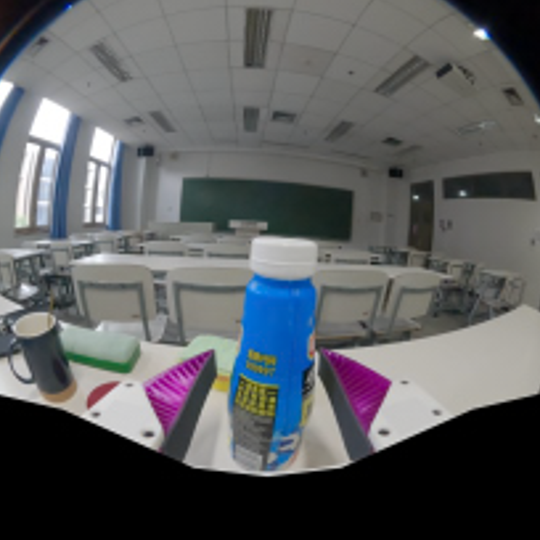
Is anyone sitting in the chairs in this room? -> No, the chairs are empty.
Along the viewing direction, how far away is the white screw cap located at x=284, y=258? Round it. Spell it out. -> Twelve centimetres
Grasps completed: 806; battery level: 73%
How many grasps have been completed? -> 806 grasps
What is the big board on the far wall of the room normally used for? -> It is normally used for writing or drawing so that a class can see it.
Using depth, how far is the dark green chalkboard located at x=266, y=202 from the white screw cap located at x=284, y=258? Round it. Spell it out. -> Five hundred eighty-four centimetres
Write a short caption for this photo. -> A gripper with magenta fingers reaches around a bottle on a table in an empty classroom.
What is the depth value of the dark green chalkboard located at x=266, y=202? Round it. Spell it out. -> Five hundred seventy centimetres
